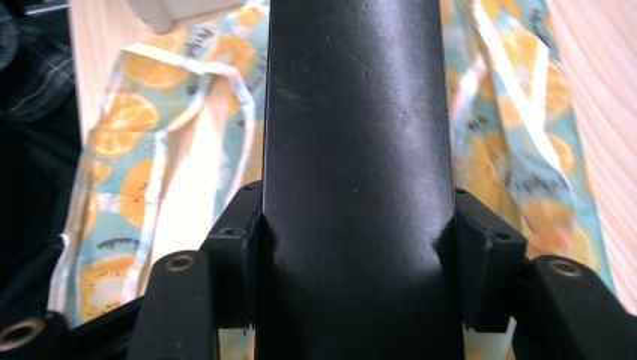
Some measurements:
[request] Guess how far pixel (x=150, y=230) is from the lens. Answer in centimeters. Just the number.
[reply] 19.9
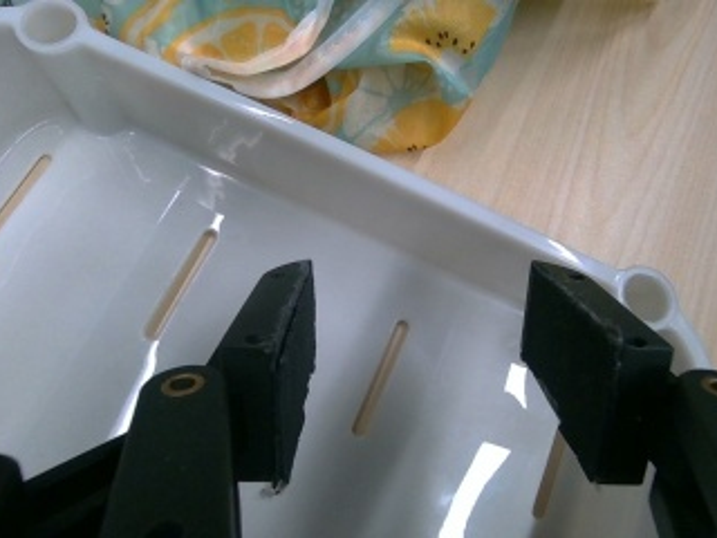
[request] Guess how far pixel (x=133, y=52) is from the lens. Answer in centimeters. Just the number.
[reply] 12.3
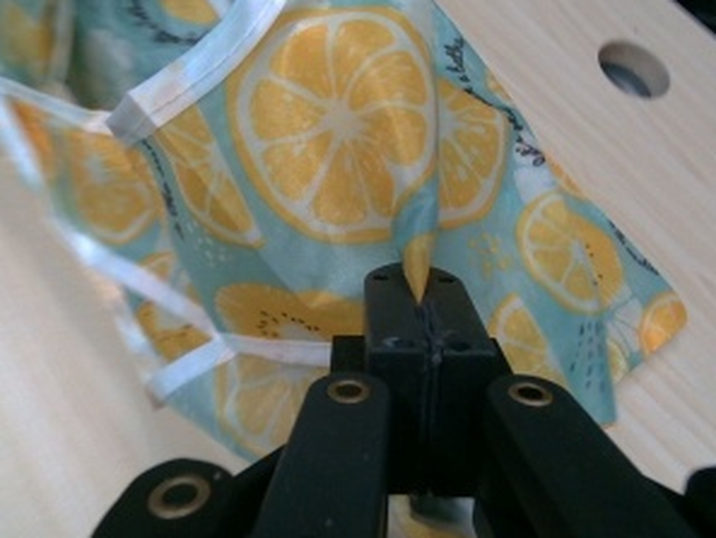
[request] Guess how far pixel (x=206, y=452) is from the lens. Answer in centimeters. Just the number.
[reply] 19.2
